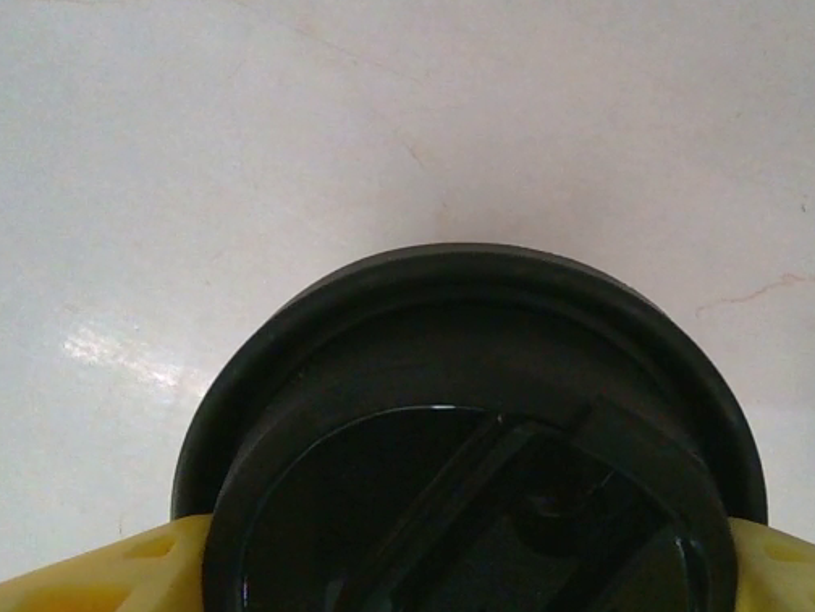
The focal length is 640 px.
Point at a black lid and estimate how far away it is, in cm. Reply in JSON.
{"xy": [484, 467], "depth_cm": 7.7}
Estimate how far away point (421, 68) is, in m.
0.180
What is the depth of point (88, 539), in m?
0.215
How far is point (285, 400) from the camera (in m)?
0.082
